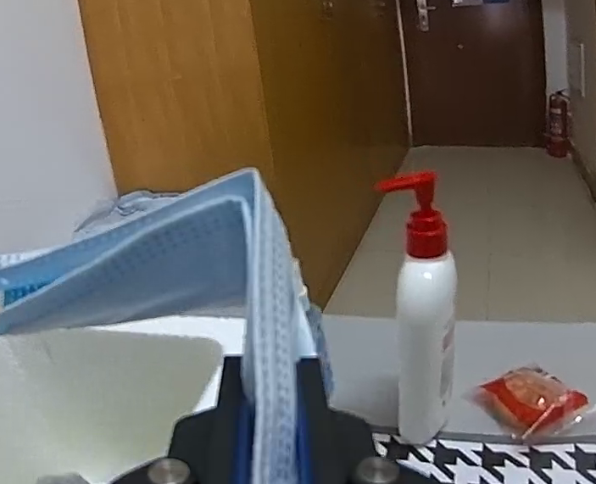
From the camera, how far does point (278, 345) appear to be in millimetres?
99

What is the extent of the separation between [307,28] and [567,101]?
2329 mm

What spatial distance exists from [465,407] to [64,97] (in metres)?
1.440

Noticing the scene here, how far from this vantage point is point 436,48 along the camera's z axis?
11.330 feet

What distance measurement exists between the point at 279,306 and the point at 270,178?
139.5 centimetres

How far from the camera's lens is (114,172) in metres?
1.654

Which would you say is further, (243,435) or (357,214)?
(357,214)

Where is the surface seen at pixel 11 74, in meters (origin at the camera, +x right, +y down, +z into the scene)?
(-0.777, -0.460, 1.211)

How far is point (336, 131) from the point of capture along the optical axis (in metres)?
2.054

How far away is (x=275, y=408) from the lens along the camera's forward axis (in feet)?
0.303

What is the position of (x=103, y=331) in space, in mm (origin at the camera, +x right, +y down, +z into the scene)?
(-104, 48, 264)

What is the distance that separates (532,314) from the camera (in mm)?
1731

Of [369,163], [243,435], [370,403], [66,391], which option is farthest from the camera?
[369,163]

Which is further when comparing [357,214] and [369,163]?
[369,163]

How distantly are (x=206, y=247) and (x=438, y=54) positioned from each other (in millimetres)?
3752

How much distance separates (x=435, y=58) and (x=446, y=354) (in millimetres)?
3546

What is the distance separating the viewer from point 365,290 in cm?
204.3

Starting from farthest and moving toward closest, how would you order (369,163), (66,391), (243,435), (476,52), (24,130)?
(476,52)
(369,163)
(24,130)
(66,391)
(243,435)

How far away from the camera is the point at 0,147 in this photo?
1204 millimetres

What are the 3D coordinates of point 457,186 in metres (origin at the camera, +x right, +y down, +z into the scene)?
(0.938, -0.321, 2.947)

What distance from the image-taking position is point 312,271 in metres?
1.808

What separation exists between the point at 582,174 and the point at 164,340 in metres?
3.253

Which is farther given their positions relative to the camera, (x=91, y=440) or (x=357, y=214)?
(x=357, y=214)
